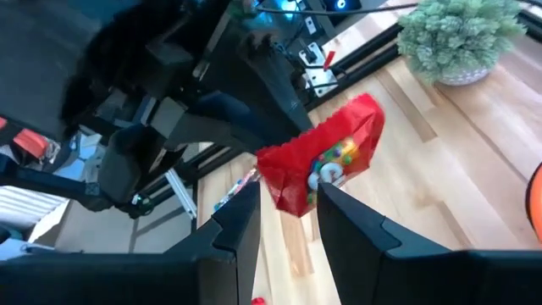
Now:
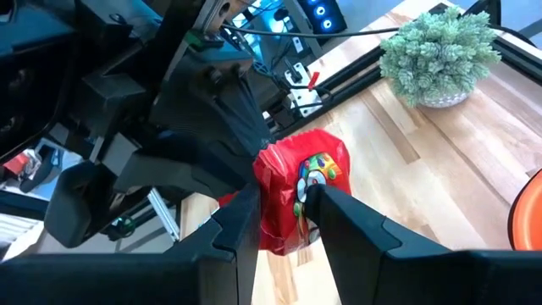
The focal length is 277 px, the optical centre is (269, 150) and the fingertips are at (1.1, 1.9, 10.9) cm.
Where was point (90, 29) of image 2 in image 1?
[151, 1]
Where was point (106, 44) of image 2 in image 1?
[161, 16]
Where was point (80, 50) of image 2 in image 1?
[141, 22]
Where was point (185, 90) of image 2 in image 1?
[233, 52]
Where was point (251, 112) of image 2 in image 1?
[281, 79]
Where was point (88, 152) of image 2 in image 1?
[138, 116]
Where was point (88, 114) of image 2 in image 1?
[145, 78]
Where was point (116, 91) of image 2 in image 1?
[172, 57]
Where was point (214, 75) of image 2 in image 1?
[254, 42]
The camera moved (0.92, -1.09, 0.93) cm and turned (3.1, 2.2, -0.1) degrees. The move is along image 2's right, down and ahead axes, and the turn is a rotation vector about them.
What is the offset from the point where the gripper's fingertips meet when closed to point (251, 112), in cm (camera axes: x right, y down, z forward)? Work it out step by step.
Match in image 1: (281, 79)
Lens distortion: small
Without the rotation = (281, 79) rotated by (-3.1, -2.2, 0.1) degrees = (270, 95)
Disparity in x = 270 - 251 = 19 px
Pixels from centre = 270 - 269 = 1 px
Depth = (focal length * move right - pixels from centre * move ahead) / disparity = (277 * 0.92 - 1 * 0.93) / 19 = (254.84 - 0.93) / 19 = 253.91 / 19 = 13.4 cm
Right of the camera = (x - centre x) * depth / focal length = (251 - 269) * 13.4 / 277 = -0.9 cm
Down from the camera = (y - centre y) * depth / focal length = (112 - 150) * 13.4 / 277 = -1.8 cm
From the fingertips = (right, down, depth) - fingertips = (-0.9, -1.8, 13.4) - (1.1, 1.9, 10.9) = (-2.0, -3.7, 2.5) cm
Between the fingers? no
